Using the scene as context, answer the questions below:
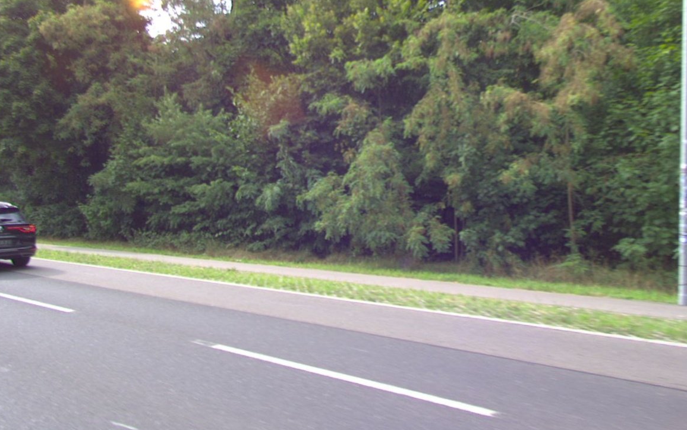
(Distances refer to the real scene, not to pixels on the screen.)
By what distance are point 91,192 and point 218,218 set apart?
1074 cm

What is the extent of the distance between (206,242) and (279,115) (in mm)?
5031

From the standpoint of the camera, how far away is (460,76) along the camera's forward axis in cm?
1411

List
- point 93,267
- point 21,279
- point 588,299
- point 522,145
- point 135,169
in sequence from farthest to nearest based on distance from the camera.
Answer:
point 135,169, point 522,145, point 93,267, point 21,279, point 588,299

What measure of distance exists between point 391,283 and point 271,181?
8.30m

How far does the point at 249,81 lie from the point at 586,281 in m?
13.2

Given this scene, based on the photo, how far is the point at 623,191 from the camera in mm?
12344

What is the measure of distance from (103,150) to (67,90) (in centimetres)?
444

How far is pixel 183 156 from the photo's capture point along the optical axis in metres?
22.9

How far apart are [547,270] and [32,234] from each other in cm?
1062

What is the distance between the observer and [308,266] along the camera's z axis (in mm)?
15871

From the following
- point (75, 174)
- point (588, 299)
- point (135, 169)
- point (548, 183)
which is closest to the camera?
point (588, 299)

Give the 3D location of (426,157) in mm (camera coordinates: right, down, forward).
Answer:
(2268, -1521, 16274)

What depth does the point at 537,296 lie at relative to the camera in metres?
10.2

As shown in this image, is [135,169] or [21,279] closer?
[21,279]

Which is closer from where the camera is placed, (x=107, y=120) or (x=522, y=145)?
(x=522, y=145)

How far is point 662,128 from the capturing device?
38.0 ft

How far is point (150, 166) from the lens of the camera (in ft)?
68.2

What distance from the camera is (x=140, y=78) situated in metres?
22.6

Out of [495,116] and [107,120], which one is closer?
[495,116]

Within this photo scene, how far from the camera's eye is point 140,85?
2270 cm

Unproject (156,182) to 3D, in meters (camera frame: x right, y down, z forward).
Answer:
(-6.84, -1.16, 21.38)

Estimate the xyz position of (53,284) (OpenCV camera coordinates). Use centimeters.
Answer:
(-524, 122, 1064)
